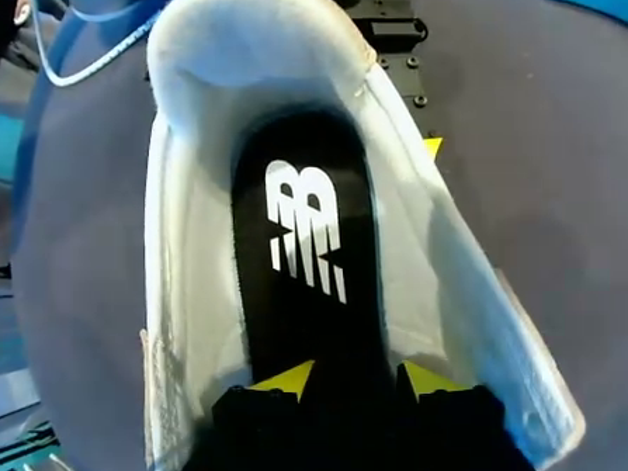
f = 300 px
[request] distance point column 121, row 145 and the insole at column 308, row 246
Use inches.
[reply] 7.1
[request] Work out which of point column 316, row 217 and point column 200, row 121 is closer to the camera.
[reply] point column 200, row 121
[request] Of point column 128, row 138 and point column 482, row 145, which lies nearer to the camera?
[reply] point column 482, row 145
